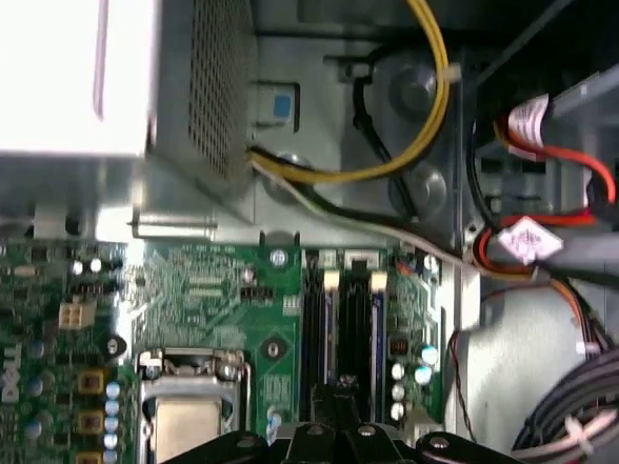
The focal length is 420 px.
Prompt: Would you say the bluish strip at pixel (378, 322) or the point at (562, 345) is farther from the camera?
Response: the point at (562, 345)

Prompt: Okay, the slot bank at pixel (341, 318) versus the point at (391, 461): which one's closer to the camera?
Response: the point at (391, 461)

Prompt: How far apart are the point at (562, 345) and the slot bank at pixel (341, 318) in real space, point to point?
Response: 12 cm

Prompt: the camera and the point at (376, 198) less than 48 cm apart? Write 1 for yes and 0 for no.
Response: 1

